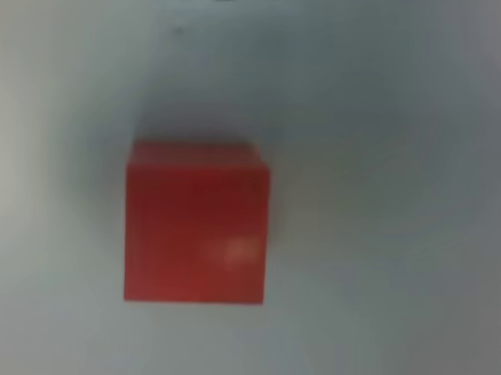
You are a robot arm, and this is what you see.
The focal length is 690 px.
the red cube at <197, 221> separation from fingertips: 8.0 cm
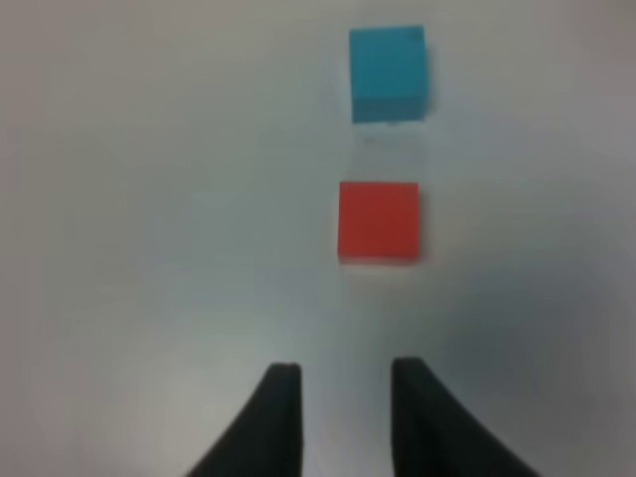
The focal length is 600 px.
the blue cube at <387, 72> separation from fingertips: 23.7 cm
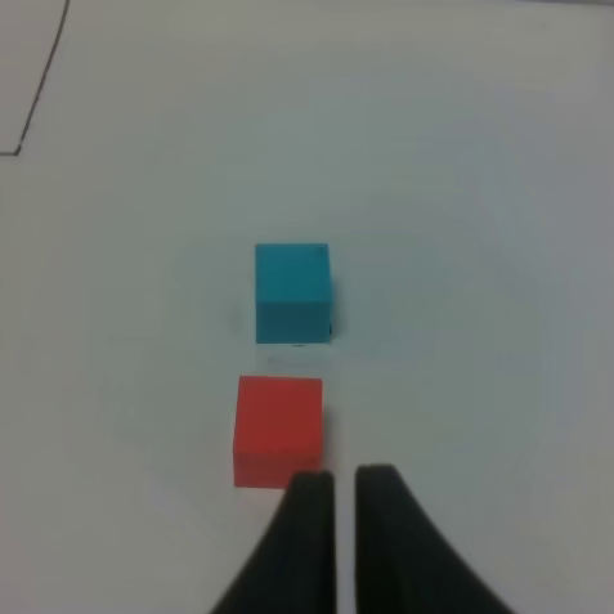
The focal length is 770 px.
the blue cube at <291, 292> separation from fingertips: 29.6 cm
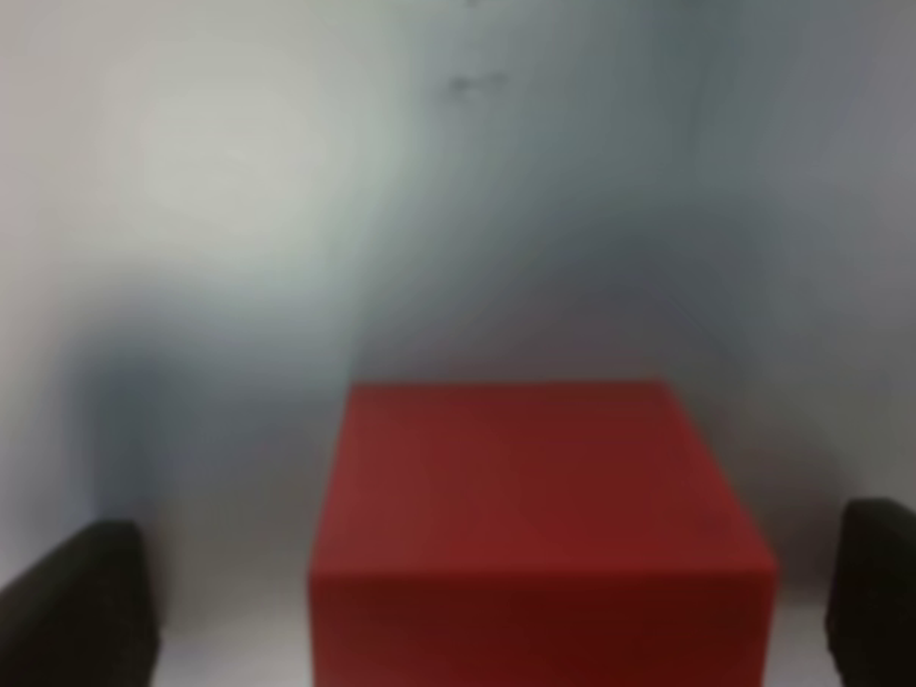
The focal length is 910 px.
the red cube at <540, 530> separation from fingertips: 3.5 cm
